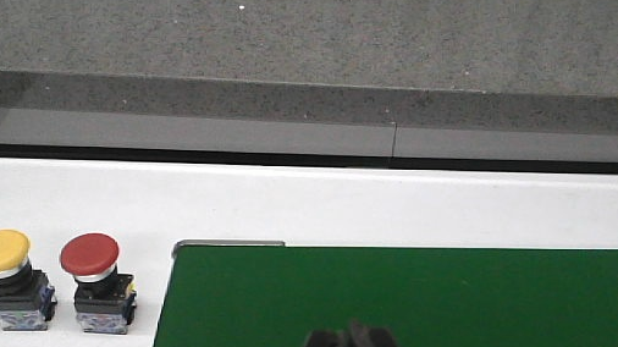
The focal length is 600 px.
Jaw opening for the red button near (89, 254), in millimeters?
It measures about 37 mm.
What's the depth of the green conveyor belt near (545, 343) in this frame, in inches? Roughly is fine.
It's about 15 in away.
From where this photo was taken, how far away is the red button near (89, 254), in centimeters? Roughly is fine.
About 41 cm from the camera.
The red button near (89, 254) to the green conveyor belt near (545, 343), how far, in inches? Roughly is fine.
Straight line: 12 in.
